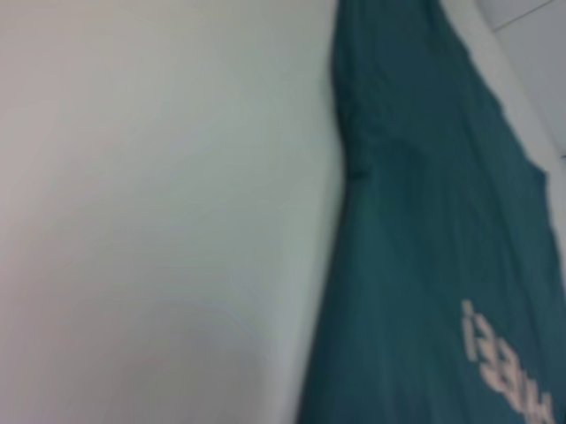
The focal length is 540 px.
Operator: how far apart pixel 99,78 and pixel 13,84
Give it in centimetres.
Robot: 3.3 cm
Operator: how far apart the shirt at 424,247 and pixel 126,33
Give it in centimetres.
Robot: 23.8 cm
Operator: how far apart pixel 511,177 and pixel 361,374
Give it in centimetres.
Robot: 51.2 cm
